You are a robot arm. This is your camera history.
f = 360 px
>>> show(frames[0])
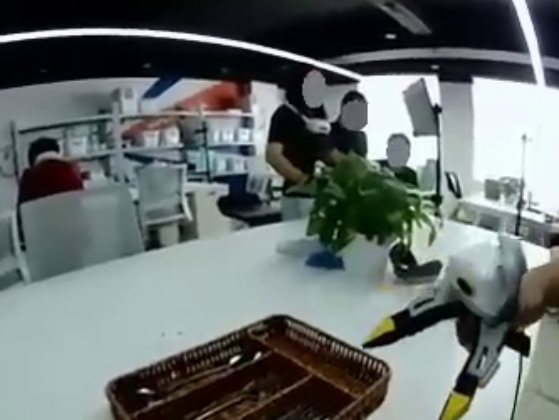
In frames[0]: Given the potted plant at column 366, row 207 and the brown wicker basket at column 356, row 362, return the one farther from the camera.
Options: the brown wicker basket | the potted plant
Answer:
the potted plant
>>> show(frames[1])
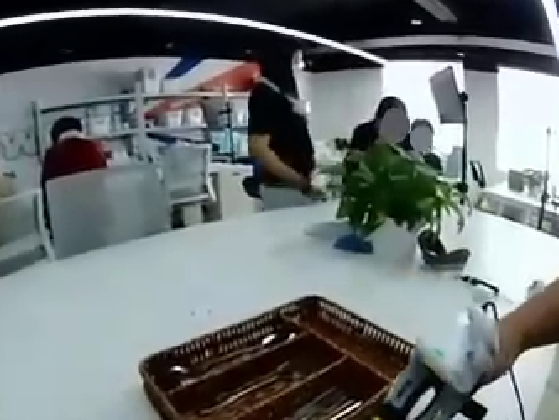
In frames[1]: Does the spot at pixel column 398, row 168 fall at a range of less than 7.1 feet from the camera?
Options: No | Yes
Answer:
Yes
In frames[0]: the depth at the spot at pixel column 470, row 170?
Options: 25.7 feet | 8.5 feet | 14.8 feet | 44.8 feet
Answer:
14.8 feet
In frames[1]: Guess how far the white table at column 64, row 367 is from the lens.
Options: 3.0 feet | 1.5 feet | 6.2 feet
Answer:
1.5 feet
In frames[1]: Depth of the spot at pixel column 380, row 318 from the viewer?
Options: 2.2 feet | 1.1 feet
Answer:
2.2 feet
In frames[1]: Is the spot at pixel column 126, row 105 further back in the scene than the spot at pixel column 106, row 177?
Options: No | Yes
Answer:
Yes
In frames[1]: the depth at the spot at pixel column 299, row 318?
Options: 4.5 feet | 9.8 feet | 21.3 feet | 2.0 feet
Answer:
2.0 feet
